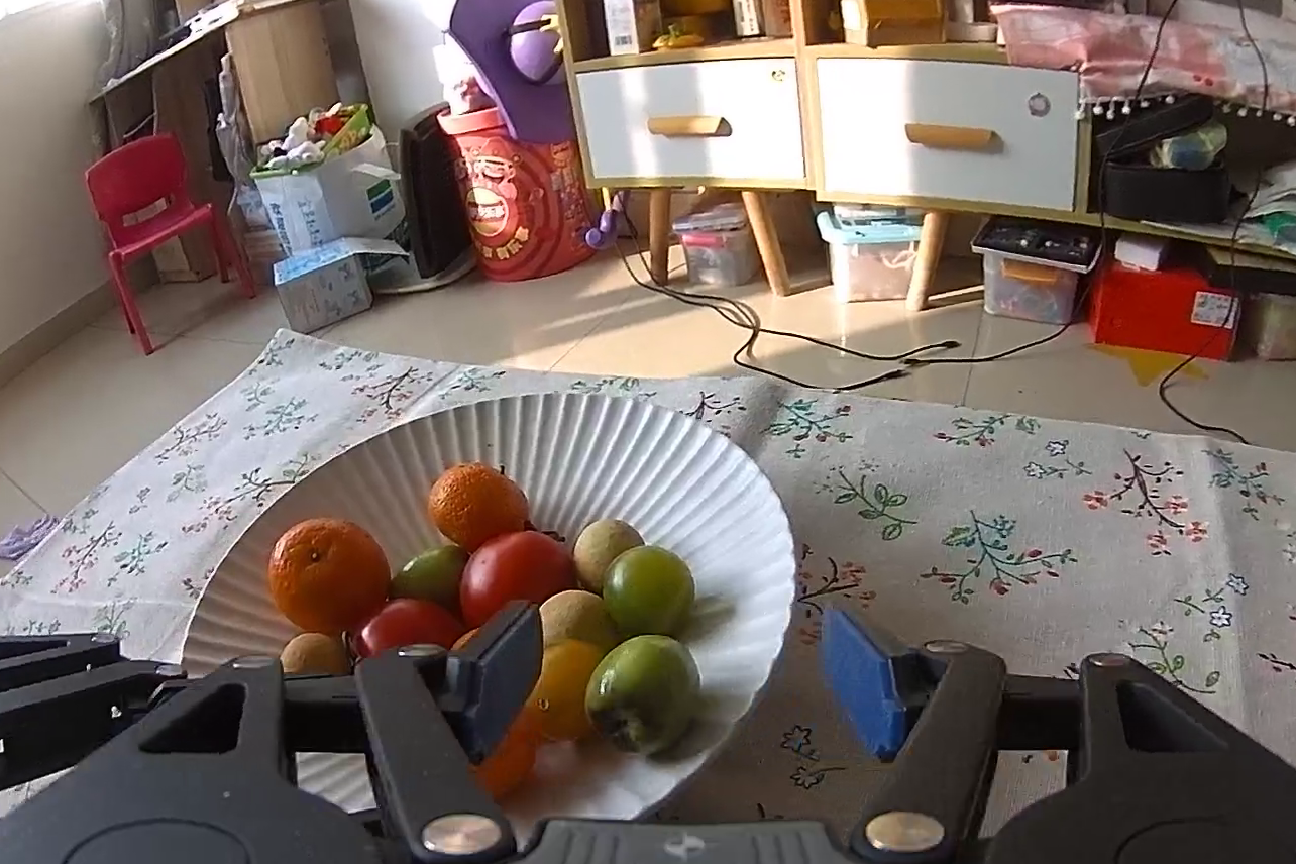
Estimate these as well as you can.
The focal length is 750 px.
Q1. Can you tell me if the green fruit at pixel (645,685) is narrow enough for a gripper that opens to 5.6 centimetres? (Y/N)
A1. Y

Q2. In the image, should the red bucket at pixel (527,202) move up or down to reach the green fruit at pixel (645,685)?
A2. down

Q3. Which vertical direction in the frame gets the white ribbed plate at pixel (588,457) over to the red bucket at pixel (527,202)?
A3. up

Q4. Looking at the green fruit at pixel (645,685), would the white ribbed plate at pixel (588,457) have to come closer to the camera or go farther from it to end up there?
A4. closer

